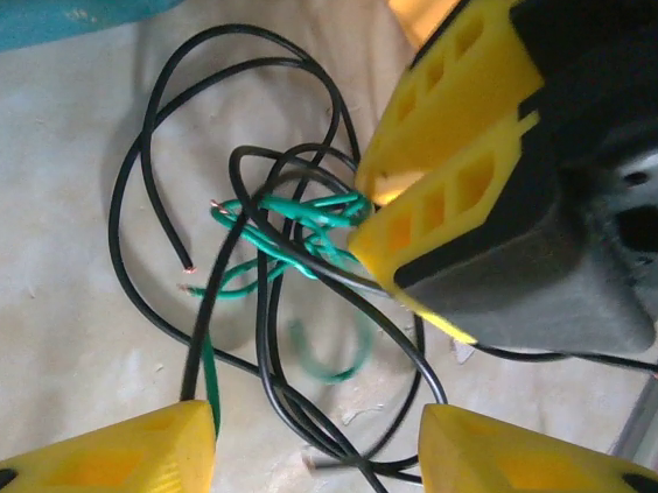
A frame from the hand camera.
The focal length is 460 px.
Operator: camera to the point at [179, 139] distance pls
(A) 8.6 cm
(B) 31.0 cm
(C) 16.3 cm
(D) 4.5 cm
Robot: C
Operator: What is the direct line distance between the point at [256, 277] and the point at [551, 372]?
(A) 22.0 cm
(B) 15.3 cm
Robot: B
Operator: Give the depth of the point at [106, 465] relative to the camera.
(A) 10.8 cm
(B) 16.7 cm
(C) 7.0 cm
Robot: C
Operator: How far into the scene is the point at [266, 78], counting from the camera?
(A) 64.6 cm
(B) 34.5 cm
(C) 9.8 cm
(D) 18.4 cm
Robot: D
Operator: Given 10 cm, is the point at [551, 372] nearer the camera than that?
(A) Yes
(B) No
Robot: B
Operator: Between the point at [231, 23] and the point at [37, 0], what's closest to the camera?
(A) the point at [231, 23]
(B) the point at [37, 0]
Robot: B
